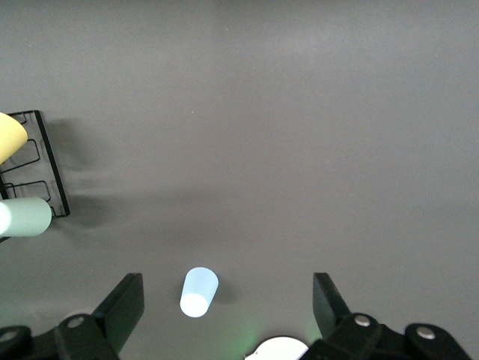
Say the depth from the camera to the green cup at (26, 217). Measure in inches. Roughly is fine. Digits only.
20
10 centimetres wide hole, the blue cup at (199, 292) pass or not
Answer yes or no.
yes
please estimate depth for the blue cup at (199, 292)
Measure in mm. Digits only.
582
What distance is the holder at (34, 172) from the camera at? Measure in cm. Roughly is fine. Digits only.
61
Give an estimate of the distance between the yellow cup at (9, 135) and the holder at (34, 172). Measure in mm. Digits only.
154
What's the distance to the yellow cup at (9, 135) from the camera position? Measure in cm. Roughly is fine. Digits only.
48
